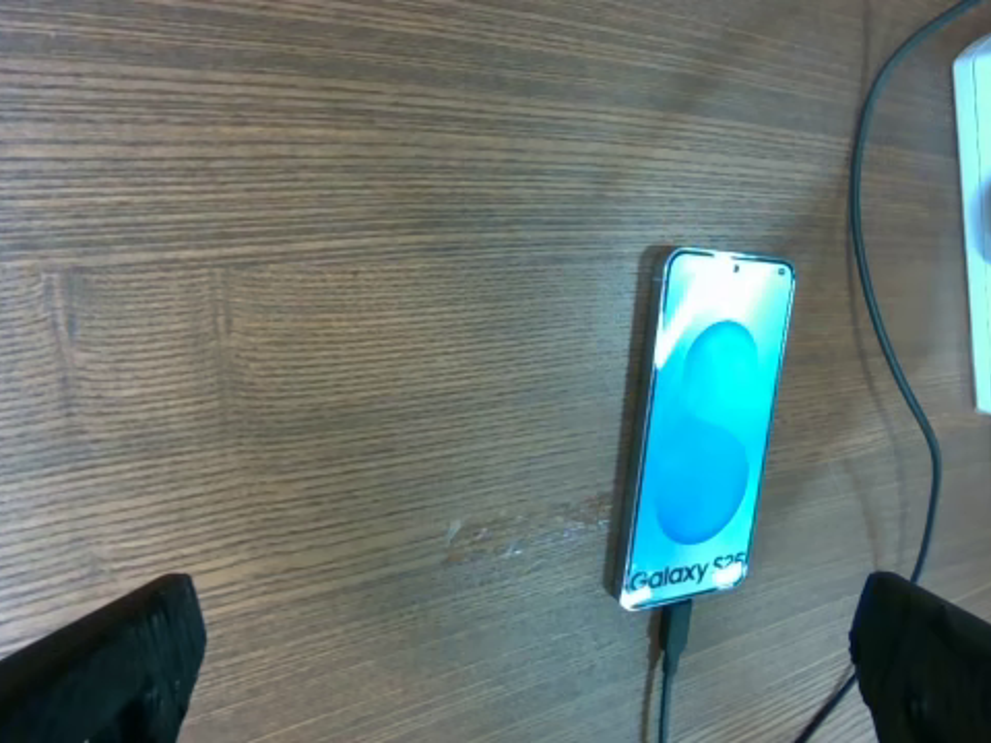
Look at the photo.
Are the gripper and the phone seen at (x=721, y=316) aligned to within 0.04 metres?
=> nope
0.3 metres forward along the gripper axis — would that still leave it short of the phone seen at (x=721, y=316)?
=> nope
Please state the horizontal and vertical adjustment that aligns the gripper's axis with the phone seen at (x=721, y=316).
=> 0.074 metres to the right, 0.024 metres down
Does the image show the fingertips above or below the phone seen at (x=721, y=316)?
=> below
